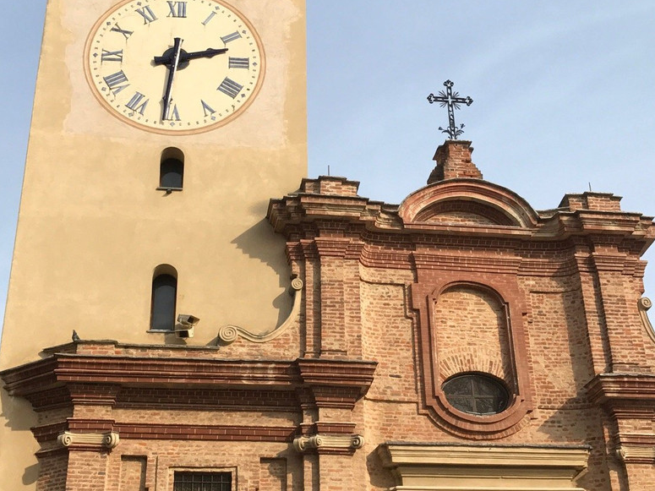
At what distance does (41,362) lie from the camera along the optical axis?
50.1 feet

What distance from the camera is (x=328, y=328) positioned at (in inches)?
645

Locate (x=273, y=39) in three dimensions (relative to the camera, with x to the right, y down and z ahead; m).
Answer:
(-1.03, -3.91, 19.70)

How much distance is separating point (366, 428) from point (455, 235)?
152 inches

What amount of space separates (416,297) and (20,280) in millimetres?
6467

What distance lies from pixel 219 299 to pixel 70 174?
349cm

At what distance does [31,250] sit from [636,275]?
10.3 meters

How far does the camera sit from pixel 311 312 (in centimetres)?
1664

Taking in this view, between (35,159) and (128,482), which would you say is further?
(35,159)

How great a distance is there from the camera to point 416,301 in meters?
17.2

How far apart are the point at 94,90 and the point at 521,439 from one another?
9.61 metres

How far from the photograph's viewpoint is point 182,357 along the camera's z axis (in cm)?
1556

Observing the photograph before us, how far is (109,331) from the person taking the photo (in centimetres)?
1629

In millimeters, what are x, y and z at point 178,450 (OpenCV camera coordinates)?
(-2207, 3047, 15209)

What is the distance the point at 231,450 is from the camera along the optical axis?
50.3 feet

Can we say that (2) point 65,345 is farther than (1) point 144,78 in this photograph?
No

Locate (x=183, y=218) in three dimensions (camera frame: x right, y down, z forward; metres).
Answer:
(-2.44, -0.46, 17.54)

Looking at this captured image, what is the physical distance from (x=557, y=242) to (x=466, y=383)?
313 cm

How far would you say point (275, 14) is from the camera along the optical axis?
786 inches

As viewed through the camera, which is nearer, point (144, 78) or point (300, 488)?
point (300, 488)

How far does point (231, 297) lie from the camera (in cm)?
1687
